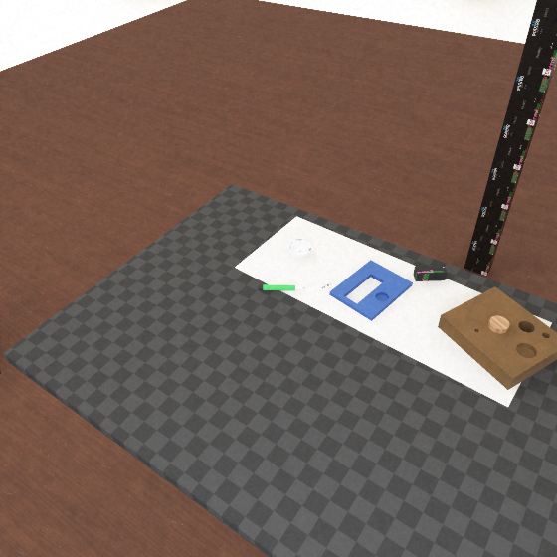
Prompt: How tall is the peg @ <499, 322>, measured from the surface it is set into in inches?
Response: 0.4

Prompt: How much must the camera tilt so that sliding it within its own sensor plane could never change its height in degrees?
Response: 47

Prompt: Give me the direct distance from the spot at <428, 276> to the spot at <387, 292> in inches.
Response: 3.9

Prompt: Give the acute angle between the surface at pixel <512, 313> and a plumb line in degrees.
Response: 89

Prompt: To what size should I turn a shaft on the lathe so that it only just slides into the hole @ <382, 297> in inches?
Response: 1.1

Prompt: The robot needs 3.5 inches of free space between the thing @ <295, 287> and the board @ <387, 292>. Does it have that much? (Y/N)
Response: N

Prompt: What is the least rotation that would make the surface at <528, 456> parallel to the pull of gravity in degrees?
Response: 90

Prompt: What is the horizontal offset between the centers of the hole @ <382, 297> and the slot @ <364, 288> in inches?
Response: 1.7

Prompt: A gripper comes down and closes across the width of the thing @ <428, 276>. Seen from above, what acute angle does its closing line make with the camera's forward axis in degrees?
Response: 1

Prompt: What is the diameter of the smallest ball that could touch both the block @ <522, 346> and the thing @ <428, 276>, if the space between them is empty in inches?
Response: 3.5

